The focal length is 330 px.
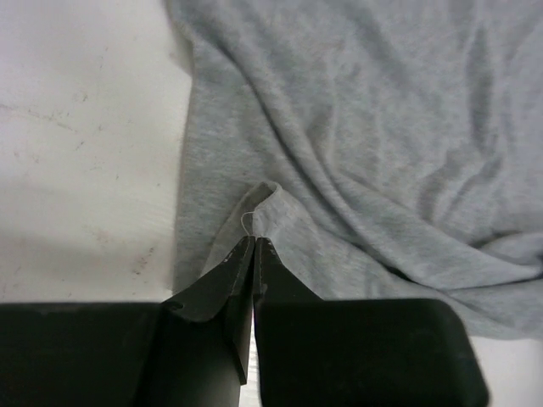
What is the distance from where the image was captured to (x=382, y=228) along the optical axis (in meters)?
0.20

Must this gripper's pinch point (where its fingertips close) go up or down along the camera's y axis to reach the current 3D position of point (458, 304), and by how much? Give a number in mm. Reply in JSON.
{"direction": "down", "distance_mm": 50}

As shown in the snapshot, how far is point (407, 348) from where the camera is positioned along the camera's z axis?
0.03m

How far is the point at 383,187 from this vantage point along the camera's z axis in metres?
0.21

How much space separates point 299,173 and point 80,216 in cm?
11.4

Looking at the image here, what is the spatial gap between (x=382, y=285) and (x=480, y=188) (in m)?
0.12

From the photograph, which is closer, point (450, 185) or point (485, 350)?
point (450, 185)

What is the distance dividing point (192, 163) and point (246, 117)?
39 mm

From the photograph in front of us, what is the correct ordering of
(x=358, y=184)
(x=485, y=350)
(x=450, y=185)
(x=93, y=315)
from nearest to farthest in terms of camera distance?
(x=93, y=315), (x=358, y=184), (x=450, y=185), (x=485, y=350)

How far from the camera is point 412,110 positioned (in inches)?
8.70

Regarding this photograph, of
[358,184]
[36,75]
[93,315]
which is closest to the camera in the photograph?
[93,315]

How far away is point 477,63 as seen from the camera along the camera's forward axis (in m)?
0.24

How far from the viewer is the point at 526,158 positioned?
0.27 m

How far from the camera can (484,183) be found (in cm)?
24.9

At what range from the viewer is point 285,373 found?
0.03 metres

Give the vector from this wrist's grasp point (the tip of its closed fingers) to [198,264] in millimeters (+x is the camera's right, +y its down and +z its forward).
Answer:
(-31, 14, 29)

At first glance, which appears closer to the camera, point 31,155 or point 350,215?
point 31,155

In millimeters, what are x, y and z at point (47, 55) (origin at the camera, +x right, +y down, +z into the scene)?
(-98, -69, 147)

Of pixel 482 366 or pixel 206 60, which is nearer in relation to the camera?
pixel 206 60

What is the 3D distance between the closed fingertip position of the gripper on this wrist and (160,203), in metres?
0.06

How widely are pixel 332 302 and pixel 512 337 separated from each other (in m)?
0.29

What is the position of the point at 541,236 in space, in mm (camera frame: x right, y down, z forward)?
(212, 21, 251)

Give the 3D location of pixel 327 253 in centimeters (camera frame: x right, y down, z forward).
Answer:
(3.6, 2.6, 19.1)

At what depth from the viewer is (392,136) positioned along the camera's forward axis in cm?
21.6

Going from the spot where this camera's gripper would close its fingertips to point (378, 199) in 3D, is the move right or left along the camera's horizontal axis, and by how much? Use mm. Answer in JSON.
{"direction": "right", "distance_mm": 71}

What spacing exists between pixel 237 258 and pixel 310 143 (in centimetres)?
9.2

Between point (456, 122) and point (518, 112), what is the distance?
2.75 inches
